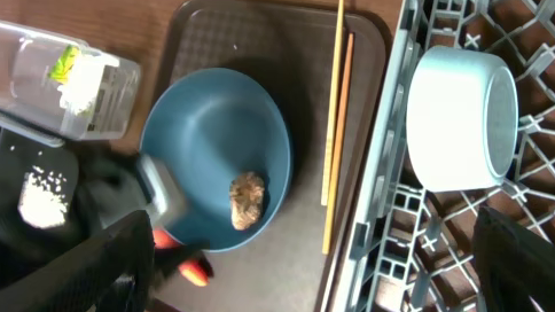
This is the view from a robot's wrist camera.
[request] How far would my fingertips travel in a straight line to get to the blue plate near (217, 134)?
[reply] Around 38.2 centimeters to the blue plate.
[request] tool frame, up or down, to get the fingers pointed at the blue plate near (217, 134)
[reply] Go down.
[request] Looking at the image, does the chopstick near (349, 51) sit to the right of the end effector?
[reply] yes
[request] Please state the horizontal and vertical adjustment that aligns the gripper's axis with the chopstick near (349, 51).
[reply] Move the gripper 3.4 centimeters right and 4.6 centimeters down.
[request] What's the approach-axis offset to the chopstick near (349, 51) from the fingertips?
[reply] The chopstick near (349, 51): 32.7 centimeters.
